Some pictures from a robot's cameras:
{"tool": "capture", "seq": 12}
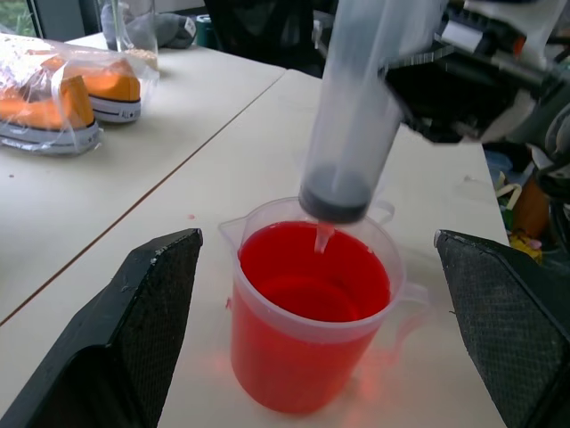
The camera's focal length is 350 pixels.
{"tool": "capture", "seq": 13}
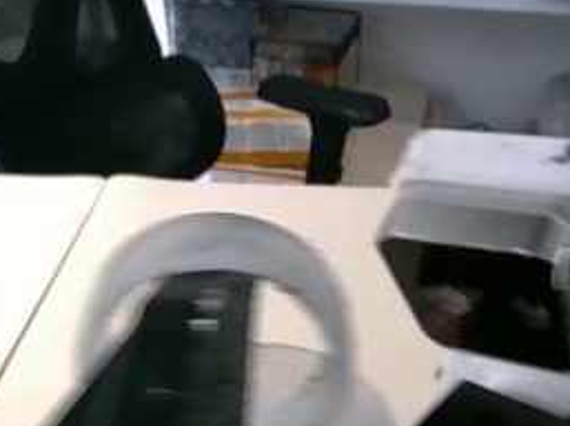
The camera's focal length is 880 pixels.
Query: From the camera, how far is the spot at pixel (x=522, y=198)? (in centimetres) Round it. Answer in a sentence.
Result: The z-distance from the camera to the spot at pixel (x=522, y=198) is 17 centimetres.
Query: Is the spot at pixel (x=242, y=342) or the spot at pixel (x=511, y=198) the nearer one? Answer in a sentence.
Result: For the spot at pixel (x=242, y=342) versus the spot at pixel (x=511, y=198), closer to the camera is the spot at pixel (x=242, y=342).
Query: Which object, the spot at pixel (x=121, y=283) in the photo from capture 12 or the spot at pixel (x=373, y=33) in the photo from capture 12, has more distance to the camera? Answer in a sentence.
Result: Looking at the spot at pixel (x=121, y=283) in the photo from capture 12 and the spot at pixel (x=373, y=33) in the photo from capture 12, the one further back is the spot at pixel (x=373, y=33) in the photo from capture 12.
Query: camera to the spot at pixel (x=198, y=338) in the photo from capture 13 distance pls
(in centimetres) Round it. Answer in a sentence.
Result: Along the camera's viewing axis, the spot at pixel (x=198, y=338) in the photo from capture 13 is 8 centimetres out.
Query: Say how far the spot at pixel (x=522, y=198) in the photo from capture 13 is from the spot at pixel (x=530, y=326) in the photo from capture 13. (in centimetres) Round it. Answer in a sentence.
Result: A string stretched from the spot at pixel (x=522, y=198) in the photo from capture 13 to the spot at pixel (x=530, y=326) in the photo from capture 13 would measure 3 centimetres.
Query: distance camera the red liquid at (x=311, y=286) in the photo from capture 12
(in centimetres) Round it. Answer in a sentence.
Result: Along the camera's viewing axis, the red liquid at (x=311, y=286) in the photo from capture 12 is 23 centimetres out.
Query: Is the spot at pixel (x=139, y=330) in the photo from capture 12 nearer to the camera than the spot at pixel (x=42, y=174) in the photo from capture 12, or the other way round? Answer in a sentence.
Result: Of the spot at pixel (x=42, y=174) in the photo from capture 12 and the spot at pixel (x=139, y=330) in the photo from capture 12, the lower depth value goes to the spot at pixel (x=139, y=330) in the photo from capture 12.
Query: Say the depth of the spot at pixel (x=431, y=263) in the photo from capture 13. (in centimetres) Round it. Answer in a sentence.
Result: The camera sees the spot at pixel (x=431, y=263) in the photo from capture 13 at a depth of 18 centimetres.
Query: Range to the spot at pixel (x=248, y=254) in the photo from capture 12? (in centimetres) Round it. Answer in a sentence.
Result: Seen from the camera, the spot at pixel (x=248, y=254) in the photo from capture 12 lies at a depth of 20 centimetres.
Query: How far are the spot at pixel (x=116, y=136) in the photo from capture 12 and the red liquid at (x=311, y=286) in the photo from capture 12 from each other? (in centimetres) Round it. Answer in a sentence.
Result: The actual distance between the spot at pixel (x=116, y=136) in the photo from capture 12 and the red liquid at (x=311, y=286) in the photo from capture 12 is close to 32 centimetres.
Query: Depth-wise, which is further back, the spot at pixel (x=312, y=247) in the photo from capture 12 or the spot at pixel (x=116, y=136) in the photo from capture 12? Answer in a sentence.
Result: Between the spot at pixel (x=312, y=247) in the photo from capture 12 and the spot at pixel (x=116, y=136) in the photo from capture 12, the more distant from the lens is the spot at pixel (x=116, y=136) in the photo from capture 12.
